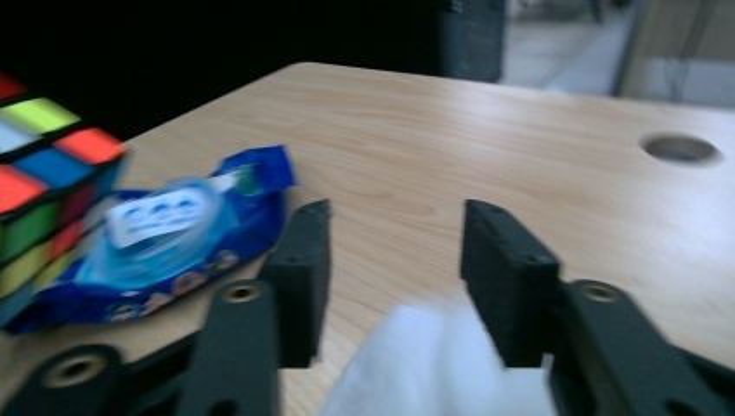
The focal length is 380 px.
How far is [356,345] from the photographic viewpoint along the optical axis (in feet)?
0.68

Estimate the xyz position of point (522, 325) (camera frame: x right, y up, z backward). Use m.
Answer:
(0.031, -0.023, -0.073)

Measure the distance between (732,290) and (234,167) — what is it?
0.34 metres

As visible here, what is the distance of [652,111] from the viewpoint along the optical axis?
355mm

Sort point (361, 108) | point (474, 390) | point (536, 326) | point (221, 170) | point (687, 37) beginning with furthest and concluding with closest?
point (687, 37)
point (361, 108)
point (221, 170)
point (474, 390)
point (536, 326)

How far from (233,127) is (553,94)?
0.38 m

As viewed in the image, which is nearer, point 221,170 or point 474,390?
point 474,390

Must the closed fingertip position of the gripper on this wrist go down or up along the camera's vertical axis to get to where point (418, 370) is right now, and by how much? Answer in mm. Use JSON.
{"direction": "down", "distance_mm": 72}

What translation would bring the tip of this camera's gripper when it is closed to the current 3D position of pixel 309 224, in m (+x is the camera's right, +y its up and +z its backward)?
(-0.023, 0.004, 0.020)

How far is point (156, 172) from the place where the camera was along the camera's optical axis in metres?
0.40

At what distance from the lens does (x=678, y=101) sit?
49.57 inches

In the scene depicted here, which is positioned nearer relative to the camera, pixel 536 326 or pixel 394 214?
pixel 536 326

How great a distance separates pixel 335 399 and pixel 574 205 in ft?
0.69

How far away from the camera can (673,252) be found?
0.22 metres

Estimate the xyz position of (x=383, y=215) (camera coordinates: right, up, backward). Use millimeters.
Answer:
(14, -5, -290)

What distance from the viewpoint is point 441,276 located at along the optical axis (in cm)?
23.6

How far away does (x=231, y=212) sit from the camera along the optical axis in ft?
0.96

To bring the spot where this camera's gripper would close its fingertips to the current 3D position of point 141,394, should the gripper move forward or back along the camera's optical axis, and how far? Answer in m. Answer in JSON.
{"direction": "back", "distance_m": 0.054}

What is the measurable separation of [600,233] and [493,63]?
1804 millimetres

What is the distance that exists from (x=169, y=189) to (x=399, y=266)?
19.3cm

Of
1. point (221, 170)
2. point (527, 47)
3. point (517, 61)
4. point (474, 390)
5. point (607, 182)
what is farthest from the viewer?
point (527, 47)

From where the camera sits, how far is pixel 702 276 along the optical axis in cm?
20.8

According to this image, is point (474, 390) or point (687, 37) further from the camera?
point (687, 37)

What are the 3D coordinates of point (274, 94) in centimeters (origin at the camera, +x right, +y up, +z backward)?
(-13.0, 16.5, -54.0)

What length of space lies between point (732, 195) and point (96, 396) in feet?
1.16

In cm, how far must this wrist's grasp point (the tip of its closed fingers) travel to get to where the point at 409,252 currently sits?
14.7

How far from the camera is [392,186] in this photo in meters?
0.32
